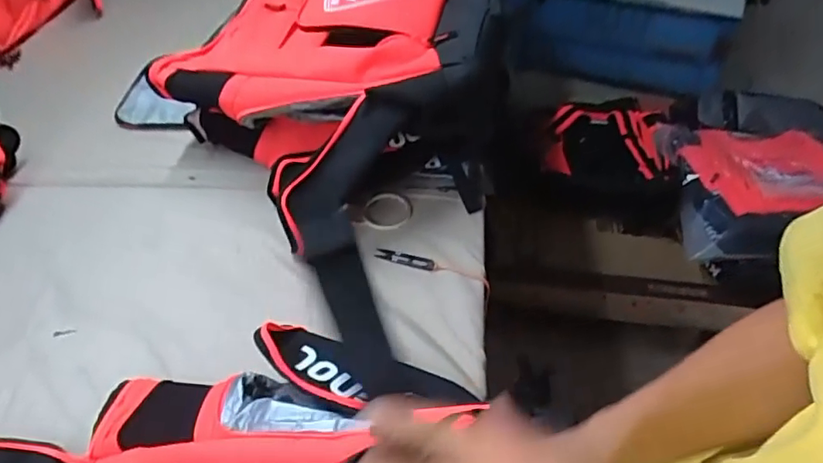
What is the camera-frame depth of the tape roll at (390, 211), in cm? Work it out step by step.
Opposite edges: (362, 211), (413, 211)
True span parallel to the image plane ≈ 8.8 cm
Span in pixels = 413 - 362 = 51 px
Focal length ≈ 550 px
Depth = focal length * true span / span in pixels = 550 * 8.8 / 51 = 94.9 cm
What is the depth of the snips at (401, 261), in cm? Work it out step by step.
Opposite edges: (375, 253), (436, 267)
True span parallel to the image plane ≈ 10.0 cm
Span in pixels = sqrt((436 - 375)^2 + (267 - 253)^2) = 63 px
Depth = focal length * true span / span in pixels = 550 * 10.0 / 63 = 87.3 cm
